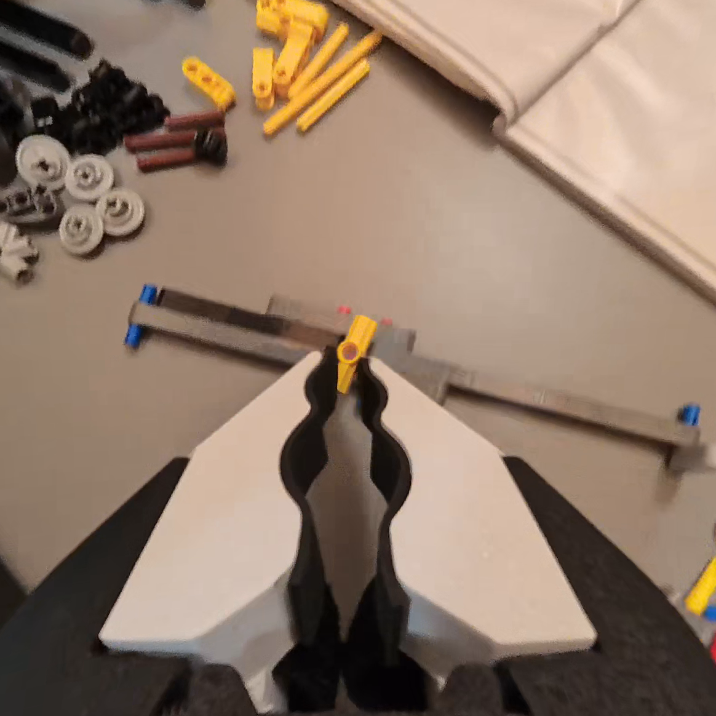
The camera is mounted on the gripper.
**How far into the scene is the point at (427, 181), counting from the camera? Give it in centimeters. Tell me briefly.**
The point at (427, 181) has a depth from the camera of 20.6 centimeters.

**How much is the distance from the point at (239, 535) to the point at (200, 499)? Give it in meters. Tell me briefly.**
The point at (200, 499) lies at a distance from the point at (239, 535) of about 0.012 meters.

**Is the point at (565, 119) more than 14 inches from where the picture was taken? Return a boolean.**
False

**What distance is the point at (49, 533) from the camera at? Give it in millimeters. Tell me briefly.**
The depth of the point at (49, 533) is 165 millimeters.

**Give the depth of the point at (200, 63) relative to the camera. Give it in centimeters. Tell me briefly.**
The point at (200, 63) appears at a camera distance of 21.2 centimeters.

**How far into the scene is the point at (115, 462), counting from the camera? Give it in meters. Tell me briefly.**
From the lens, the point at (115, 462) is about 0.173 meters away.

